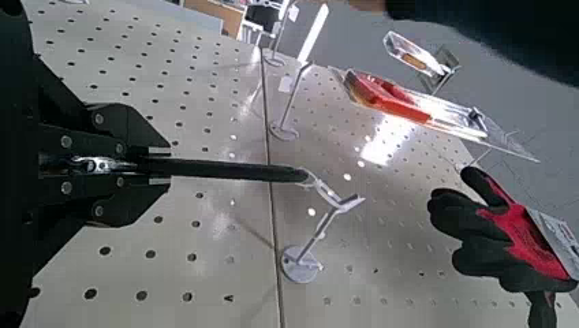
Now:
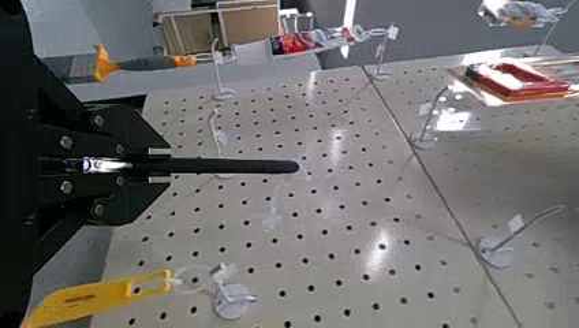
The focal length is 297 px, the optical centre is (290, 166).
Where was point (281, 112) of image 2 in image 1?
[134, 45]
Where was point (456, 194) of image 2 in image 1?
[289, 192]
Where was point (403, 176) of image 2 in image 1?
[238, 155]
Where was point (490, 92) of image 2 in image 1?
[360, 96]
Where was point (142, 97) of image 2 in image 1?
out of view
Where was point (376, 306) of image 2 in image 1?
[95, 294]
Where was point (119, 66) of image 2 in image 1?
out of view
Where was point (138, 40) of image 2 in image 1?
out of view
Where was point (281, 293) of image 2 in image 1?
out of view
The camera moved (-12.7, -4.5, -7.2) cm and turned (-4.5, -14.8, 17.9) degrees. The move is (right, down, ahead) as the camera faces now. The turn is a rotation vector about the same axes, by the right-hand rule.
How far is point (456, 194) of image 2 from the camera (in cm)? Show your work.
Match in image 1: (289, 192)
Lens distortion: small
Corrected for the turn = (289, 192) rotated by (4.5, 14.8, -17.9) degrees = (371, 156)
Disparity in x = 371 - 456 = -85 px
Pixels from centre = 371 - 290 = 81 px
Depth = (focal length * move right - pixels from centre * move ahead) / disparity = (297 * (-12.7) - 81 * (-7.2)) / (-85) = (-3771.9 - (-583.2)) / (-85) = -3188.7 / (-85) = 37.5 cm
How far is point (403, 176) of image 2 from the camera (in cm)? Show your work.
Match in image 1: (238, 155)
Lens distortion: small
Corrected for the turn = (238, 155) rotated by (4.5, 14.8, -17.9) degrees = (310, 137)
Disparity in x = 310 - 403 = -93 px
Pixels from centre = 310 - 290 = 20 px
Depth = (focal length * move right - pixels from centre * move ahead) / disparity = (297 * (-12.7) - 20 * (-7.2)) / (-93) = (-3771.9 - (-144)) / (-93) = -3627.9 / (-93) = 39.0 cm
